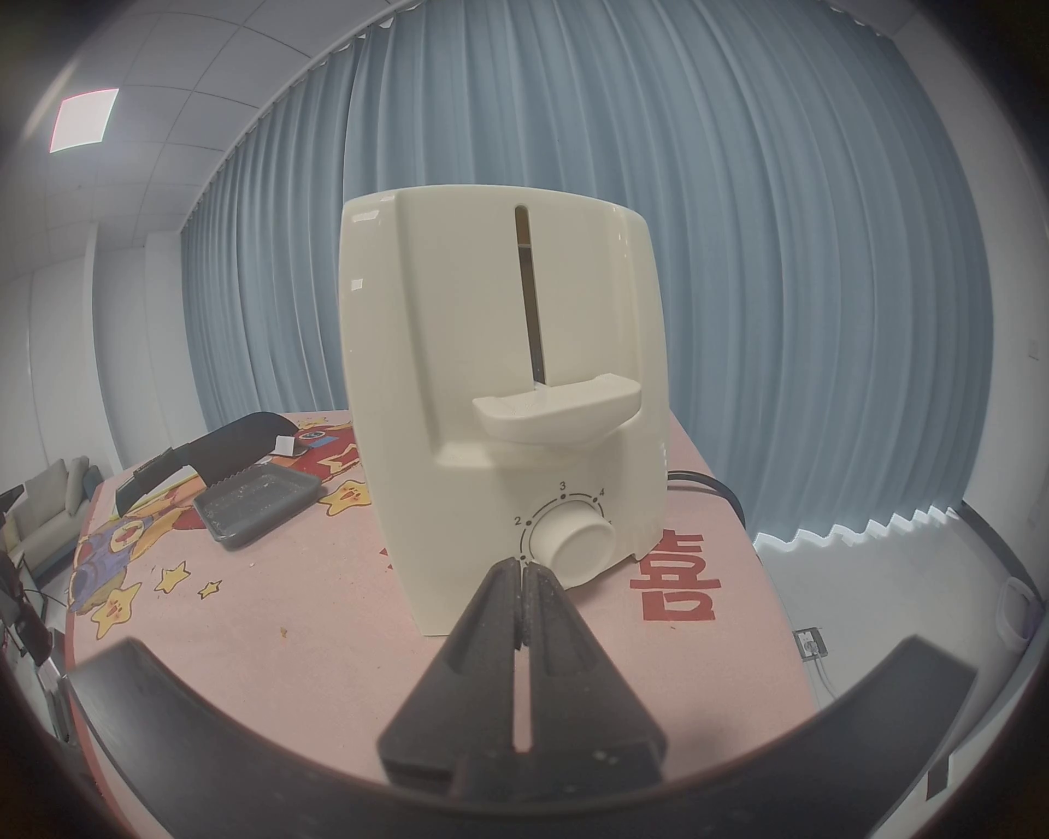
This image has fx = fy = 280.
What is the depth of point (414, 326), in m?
0.073
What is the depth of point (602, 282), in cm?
9.2
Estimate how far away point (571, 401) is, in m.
0.075
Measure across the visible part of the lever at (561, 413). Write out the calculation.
Real size ≈ 4.6 cm
Edges: (481, 426), (640, 402)
Size in pixels = sqrt((640 - 481)^2 + (426 - 402)^2) = 161 px
